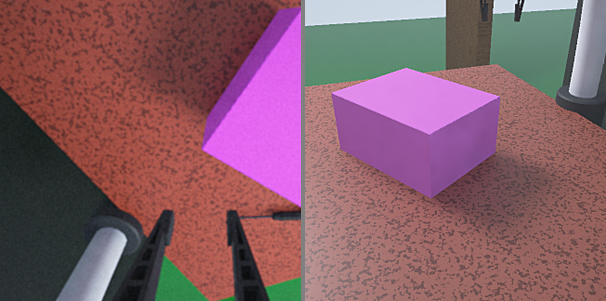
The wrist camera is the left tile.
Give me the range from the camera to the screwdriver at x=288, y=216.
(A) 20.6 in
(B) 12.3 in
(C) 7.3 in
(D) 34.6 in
B
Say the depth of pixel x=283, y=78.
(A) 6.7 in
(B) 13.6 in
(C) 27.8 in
A
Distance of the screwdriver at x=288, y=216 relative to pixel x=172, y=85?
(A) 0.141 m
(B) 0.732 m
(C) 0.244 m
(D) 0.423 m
C
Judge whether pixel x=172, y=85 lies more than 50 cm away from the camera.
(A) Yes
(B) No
B
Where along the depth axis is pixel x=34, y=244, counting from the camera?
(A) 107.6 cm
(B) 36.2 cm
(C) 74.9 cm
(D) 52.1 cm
D
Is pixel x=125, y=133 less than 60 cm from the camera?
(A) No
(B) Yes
B
